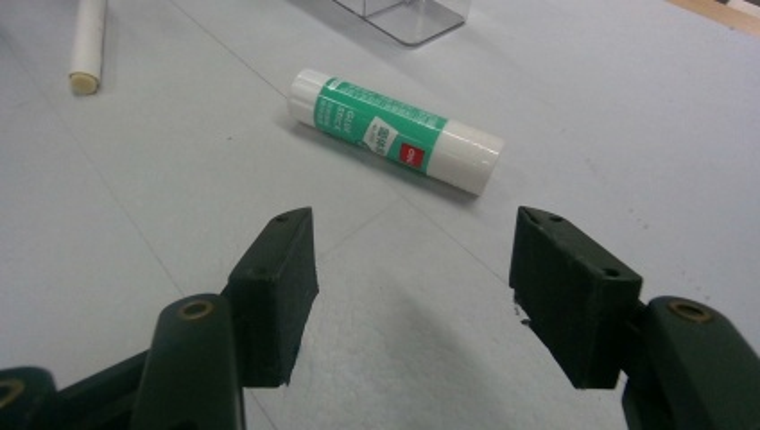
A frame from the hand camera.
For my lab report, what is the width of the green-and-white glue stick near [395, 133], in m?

0.024

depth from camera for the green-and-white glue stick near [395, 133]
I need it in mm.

164

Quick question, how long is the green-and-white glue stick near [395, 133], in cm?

9.7

